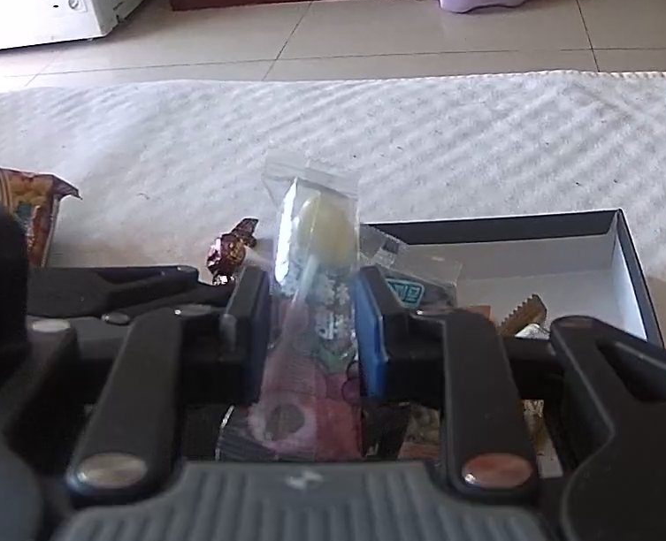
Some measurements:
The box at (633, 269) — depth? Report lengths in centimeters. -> approximately 30.3 centimeters
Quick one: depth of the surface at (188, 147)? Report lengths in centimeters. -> approximately 52.7 centimeters
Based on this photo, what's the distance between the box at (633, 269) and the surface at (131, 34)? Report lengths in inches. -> approximately 78.9 inches
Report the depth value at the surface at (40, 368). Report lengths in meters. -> approximately 0.078 meters
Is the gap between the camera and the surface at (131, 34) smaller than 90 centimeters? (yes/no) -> no
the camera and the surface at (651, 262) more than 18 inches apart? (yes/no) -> no
